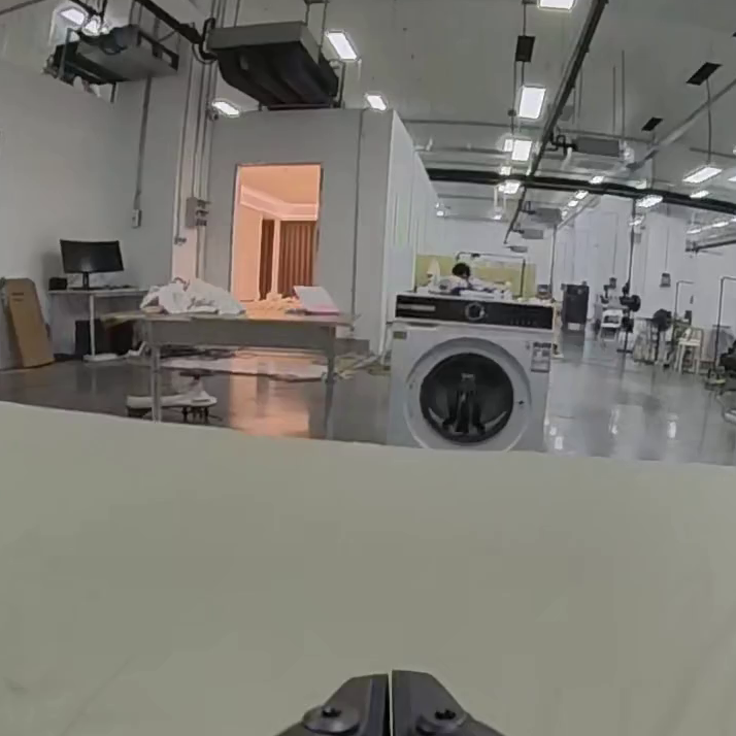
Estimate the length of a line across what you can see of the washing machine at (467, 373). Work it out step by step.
Physical span: about 58.2 cm
Edge pixels: (390, 369), (549, 378)
Span in the image = sqrt((549 - 390)^2 + (378 - 369)^2) = 159 px
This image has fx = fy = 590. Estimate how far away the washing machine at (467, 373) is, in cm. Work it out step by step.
Distance = focal length * physical span / span in the image = 590 * 58.2 / 159 = 216.0 cm
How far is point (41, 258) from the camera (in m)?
5.189
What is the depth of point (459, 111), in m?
8.286
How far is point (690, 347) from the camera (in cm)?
734.4
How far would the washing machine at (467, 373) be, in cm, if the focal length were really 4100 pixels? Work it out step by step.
Distance = focal length * physical span / span in the image = 4100 * 58.2 / 159 = 1500.8 cm
